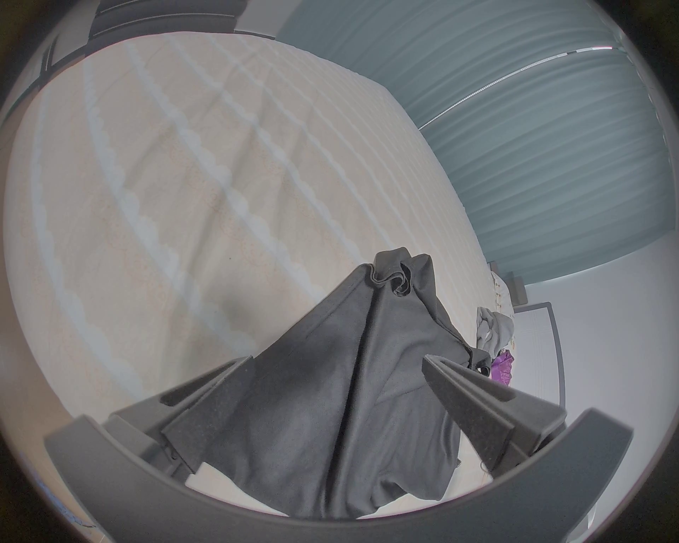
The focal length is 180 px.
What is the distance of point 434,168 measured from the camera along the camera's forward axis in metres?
0.716

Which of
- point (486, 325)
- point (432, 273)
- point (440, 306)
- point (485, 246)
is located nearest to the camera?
point (432, 273)

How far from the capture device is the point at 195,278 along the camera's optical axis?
0.353 ft

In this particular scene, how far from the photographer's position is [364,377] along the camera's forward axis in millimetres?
160

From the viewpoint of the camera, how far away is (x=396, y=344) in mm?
212

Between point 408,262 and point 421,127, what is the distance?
139.3 cm

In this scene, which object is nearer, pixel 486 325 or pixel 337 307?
pixel 337 307

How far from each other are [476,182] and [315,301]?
156.4 centimetres

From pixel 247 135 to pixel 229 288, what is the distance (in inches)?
6.39

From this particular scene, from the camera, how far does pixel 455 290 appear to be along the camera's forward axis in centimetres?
43.2

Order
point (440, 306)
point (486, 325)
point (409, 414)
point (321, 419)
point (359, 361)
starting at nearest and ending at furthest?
point (321, 419) → point (359, 361) → point (409, 414) → point (440, 306) → point (486, 325)

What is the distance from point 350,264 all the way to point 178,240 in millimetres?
164

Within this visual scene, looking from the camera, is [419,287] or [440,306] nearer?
[419,287]

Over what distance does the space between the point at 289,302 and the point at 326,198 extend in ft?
0.422

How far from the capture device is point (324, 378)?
148mm

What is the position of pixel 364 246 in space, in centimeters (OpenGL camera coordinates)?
(3.2, 3.2, -22.9)

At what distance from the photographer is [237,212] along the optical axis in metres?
0.137

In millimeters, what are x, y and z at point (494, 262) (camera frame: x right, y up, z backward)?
(1465, 86, -1398)

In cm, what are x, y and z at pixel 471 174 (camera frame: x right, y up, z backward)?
(98.1, 72.2, -107.5)

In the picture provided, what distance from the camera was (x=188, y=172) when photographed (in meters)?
0.113

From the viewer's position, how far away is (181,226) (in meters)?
0.106

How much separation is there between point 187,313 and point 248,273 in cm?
5.3

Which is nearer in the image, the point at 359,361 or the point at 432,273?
the point at 359,361
